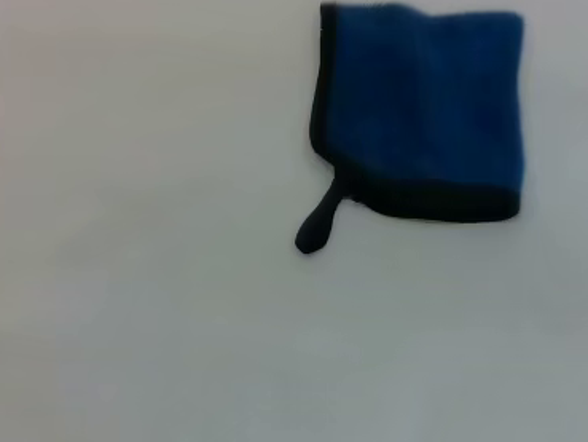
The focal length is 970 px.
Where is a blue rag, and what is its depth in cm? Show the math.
Pixel: (416, 110)
Opposite edges: (310, 128), (519, 133)
Apparent size = sqrt((519 - 310)^2 + (133 - 128)^2) = 209 px
Actual size: about 10.9 cm
Distance from the camera = focal length * actual size / apparent size = 970 * 10.9 / 209 = 50.6 cm
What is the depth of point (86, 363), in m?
0.492
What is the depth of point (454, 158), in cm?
49.6
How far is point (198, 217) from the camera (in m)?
0.512
